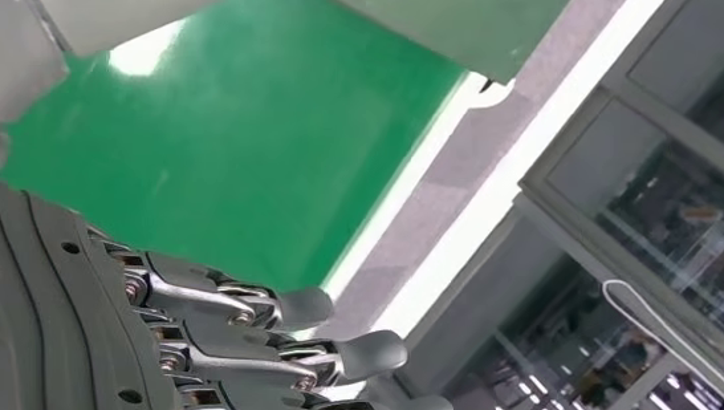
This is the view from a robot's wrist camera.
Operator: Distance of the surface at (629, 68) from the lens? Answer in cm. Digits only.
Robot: 260.1
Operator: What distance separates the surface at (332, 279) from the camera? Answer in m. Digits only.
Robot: 0.849
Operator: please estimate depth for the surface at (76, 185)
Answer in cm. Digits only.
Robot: 48.1
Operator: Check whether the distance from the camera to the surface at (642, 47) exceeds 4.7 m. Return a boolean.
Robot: False
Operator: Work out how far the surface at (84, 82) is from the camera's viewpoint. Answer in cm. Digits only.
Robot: 42.6
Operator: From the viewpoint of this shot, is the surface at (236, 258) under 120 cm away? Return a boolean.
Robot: True
